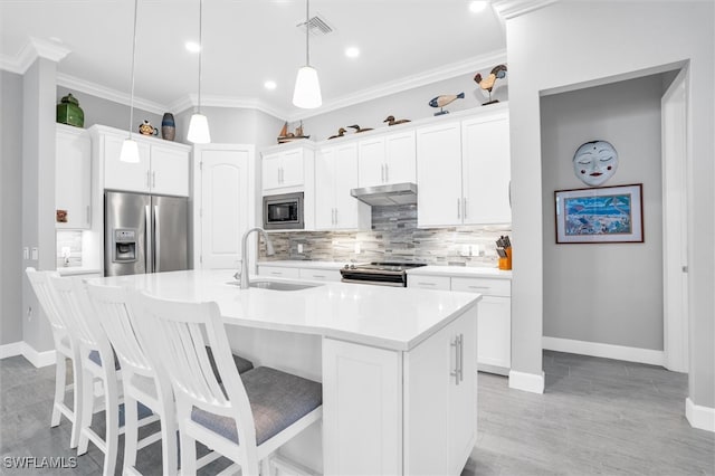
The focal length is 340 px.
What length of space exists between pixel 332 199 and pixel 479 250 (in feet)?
6.09

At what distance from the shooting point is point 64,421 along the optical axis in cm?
225

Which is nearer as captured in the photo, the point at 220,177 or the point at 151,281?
the point at 151,281

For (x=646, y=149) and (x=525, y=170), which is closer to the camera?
(x=525, y=170)

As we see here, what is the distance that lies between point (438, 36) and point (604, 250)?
8.61 feet

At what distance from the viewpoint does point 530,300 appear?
2652 mm

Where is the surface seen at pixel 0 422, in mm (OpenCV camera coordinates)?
(-2351, 1218, 2223)

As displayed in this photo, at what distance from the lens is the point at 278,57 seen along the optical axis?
11.5 feet

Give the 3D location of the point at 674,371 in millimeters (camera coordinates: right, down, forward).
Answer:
(2764, 1165, 2945)

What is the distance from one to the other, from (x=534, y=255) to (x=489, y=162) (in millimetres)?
1040

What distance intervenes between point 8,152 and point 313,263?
337cm

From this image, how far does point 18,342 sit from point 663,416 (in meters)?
5.68

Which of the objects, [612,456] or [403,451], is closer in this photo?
[403,451]

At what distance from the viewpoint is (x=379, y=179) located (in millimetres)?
3869

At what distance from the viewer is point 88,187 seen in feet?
12.2

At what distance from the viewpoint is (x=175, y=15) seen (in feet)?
9.25

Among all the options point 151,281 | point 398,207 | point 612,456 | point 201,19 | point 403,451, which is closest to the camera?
point 403,451

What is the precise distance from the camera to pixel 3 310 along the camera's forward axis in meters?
3.40

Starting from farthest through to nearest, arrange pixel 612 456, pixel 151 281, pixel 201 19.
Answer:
pixel 201 19 > pixel 151 281 > pixel 612 456

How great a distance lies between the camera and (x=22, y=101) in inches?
139

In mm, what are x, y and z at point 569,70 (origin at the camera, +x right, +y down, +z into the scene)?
(1571, -1239, 2504)

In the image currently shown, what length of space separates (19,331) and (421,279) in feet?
13.7

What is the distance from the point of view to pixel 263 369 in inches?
59.7
